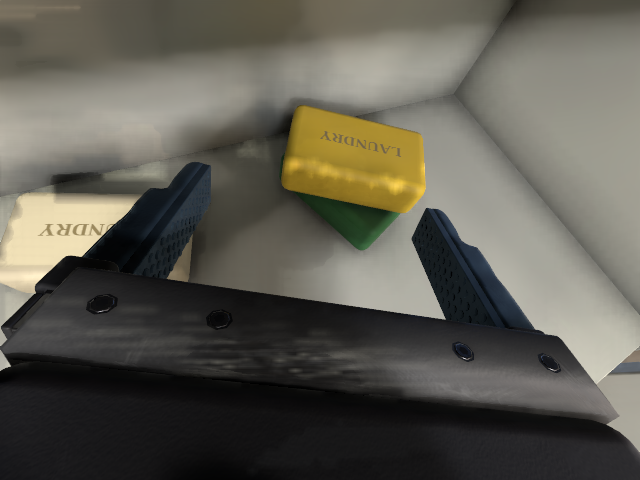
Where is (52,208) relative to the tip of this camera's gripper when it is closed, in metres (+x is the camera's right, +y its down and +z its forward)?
(-0.144, 0.000, 0.015)

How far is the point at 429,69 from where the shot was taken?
278 mm

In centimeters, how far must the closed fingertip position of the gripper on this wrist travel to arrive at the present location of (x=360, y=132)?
7.0

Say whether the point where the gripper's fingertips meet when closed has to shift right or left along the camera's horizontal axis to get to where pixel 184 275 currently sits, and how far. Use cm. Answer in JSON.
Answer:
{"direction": "left", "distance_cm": 7.8}

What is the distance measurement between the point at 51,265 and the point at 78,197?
41mm

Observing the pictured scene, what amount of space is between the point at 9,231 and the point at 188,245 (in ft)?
0.28

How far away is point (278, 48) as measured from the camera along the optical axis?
0.633 ft

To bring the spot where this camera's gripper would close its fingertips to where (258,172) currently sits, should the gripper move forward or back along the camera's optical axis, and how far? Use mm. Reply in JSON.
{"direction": "forward", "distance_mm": 87}

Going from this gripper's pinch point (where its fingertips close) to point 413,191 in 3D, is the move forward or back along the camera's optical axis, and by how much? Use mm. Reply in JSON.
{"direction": "forward", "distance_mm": 33}

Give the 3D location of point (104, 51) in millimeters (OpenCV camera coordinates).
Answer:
(-106, -93, 152)

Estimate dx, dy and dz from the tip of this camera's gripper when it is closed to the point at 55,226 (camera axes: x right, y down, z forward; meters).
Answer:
(-0.139, 0.010, 0.011)

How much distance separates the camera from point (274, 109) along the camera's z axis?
23.5cm

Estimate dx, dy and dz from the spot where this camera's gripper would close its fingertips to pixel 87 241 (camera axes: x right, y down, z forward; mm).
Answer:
(-122, 18, 11)

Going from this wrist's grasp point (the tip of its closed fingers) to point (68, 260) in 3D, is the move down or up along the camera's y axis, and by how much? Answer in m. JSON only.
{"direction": "down", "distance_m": 0.022}

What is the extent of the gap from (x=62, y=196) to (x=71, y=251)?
35mm

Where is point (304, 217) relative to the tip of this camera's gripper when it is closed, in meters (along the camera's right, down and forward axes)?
(-0.011, 0.001, 0.077)

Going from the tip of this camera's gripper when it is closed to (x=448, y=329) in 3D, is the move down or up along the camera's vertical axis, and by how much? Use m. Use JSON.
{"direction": "down", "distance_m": 0.038}

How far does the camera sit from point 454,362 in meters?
0.06

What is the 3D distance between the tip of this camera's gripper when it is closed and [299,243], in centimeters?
7.1

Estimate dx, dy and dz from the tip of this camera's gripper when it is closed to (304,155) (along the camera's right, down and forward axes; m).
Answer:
(-0.009, -0.031, 0.025)
